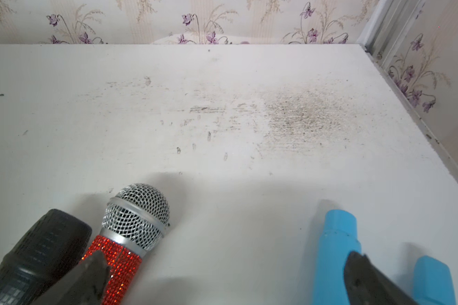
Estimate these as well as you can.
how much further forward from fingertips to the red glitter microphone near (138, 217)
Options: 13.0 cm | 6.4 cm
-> 6.4 cm
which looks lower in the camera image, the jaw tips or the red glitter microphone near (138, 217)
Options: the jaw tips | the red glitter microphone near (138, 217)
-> the jaw tips
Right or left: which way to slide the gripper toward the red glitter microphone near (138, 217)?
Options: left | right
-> left
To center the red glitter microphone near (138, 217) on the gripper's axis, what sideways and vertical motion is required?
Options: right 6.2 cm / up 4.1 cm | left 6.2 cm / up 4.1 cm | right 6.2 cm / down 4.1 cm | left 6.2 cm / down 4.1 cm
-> left 6.2 cm / down 4.1 cm
